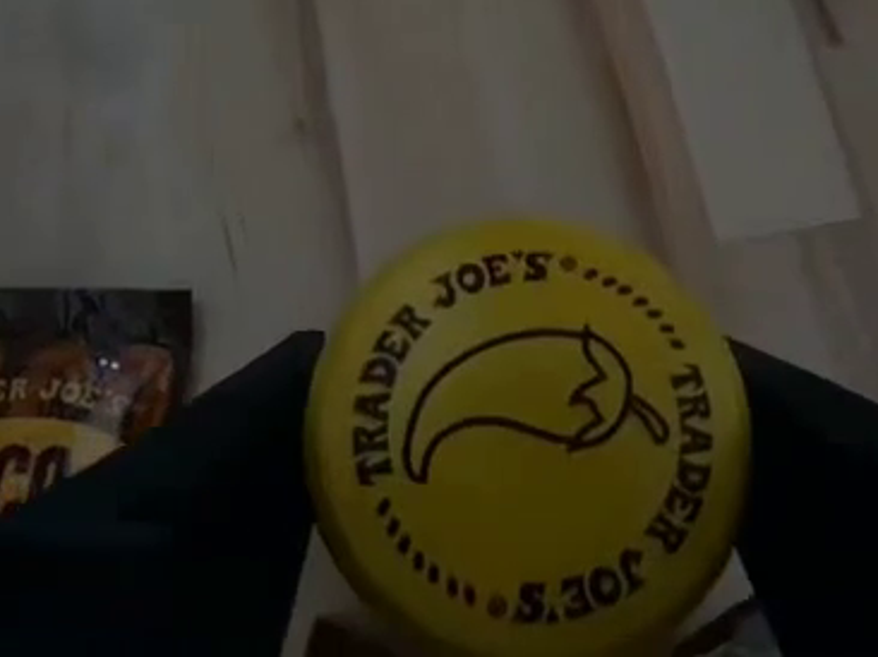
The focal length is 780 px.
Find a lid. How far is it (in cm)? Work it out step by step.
Location: (528, 420)
Endpoints: (308, 437), (747, 437)
Size in pixels = 747 − 308 = 439 px
Physical size ≈ 4.7 cm
Distance = focal length × physical size ÷ size in pixels = 780 × 4.7 ÷ 439 = 8.4 cm
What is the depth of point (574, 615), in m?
0.076
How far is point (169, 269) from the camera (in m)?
0.196
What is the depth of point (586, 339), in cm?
8.5
